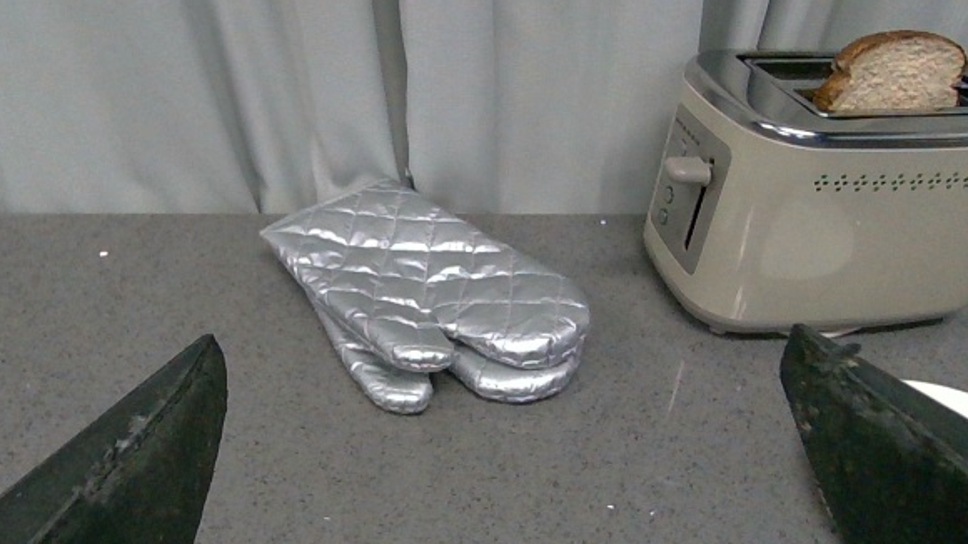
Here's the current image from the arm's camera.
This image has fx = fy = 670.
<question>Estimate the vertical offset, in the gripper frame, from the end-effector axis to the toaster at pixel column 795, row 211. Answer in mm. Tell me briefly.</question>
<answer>The gripper should go 148 mm down.</answer>
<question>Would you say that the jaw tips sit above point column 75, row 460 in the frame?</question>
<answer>Yes.</answer>
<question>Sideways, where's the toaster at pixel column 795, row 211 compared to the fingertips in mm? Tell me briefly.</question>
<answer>From here, 237 mm to the right.</answer>
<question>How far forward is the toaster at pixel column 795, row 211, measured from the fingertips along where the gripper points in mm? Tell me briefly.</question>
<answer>Estimated 317 mm.</answer>
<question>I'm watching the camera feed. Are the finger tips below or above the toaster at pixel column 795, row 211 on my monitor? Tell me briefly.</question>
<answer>The finger tips appear below the toaster at pixel column 795, row 211 in the image.</answer>
